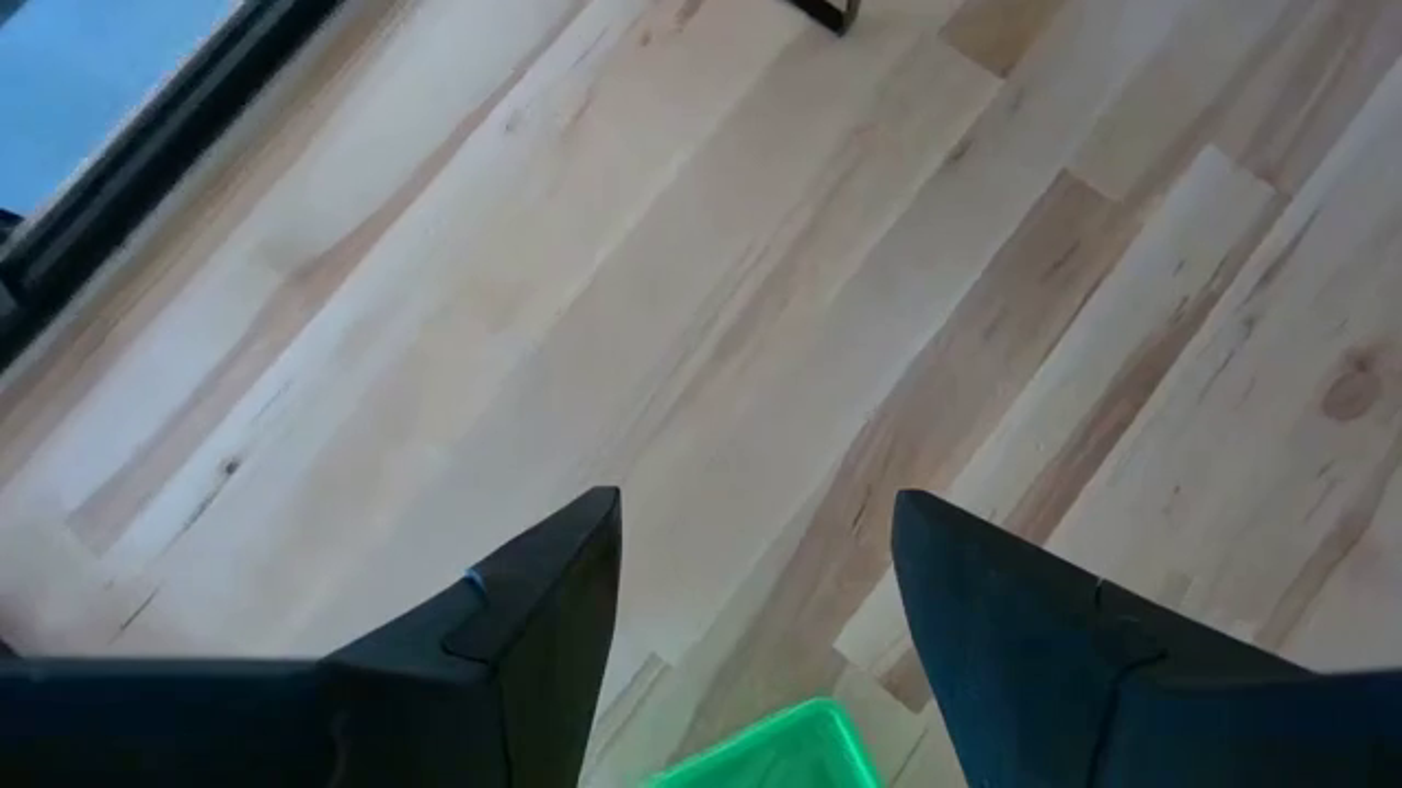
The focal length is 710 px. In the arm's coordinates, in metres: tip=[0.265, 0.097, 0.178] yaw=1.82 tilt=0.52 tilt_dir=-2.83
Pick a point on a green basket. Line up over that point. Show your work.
Green basket: at (796, 751)
Going straight down, the gripper lands at: (748, 525)
Error right in the picture ≈ 0.018 m
Error up in the picture ≈ -0.091 m
Picture right, in the arm's axes = (cos(yaw), sin(yaw)) = (cos(1.82), sin(1.82)) = (-0.247, 0.969)
Picture up, in the arm's axes = (-sin(yaw), cos(yaw)) = (-0.969, -0.247)
Move = error right * picture right + error up * picture up = 0.018 * (-0.247, 0.969) + (-0.091) * (-0.969, -0.247) = (0.084, 0.040) m
Goal = tip + move = (0.265, 0.097) + (0.084, 0.040) = (0.349, 0.137) m
Length of the move = sqrt(0.084^2 + 0.040^2) = 0.093 m
Lined up before the move (within 0.02 m)? 0.093 >= 0.02, so no
